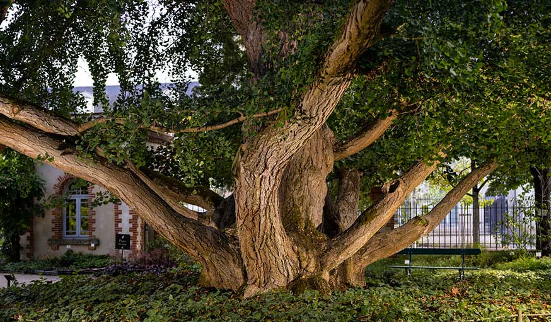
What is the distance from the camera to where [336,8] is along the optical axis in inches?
249

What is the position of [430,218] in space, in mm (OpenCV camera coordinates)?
(2444, 912, 9617)

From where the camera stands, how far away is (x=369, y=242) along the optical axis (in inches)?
378

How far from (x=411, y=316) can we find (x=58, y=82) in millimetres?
7118

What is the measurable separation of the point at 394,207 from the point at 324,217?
132 cm

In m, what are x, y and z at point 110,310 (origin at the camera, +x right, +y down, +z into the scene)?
(-1.98, 1.80, 7.34)

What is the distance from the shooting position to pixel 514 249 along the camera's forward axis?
16.3 m

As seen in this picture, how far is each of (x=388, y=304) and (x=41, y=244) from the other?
15.0 meters

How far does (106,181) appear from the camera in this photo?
786 cm

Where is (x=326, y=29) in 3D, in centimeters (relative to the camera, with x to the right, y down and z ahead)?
(51, -133, 620)

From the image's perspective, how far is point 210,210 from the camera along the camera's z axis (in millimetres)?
9586

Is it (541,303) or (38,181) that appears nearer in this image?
(541,303)

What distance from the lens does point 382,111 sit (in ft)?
23.6

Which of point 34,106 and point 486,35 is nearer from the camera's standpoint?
point 486,35

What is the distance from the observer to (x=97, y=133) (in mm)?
6961

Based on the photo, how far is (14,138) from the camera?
291 inches

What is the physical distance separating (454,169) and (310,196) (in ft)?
59.5

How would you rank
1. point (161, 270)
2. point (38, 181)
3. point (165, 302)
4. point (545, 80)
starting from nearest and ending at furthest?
point (545, 80) → point (165, 302) → point (161, 270) → point (38, 181)

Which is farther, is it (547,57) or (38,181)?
(38,181)

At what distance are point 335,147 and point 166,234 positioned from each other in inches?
115

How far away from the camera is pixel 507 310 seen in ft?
24.0

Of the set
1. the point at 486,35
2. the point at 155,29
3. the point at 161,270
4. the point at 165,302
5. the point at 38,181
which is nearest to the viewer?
the point at 486,35

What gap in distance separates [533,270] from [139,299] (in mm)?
9353
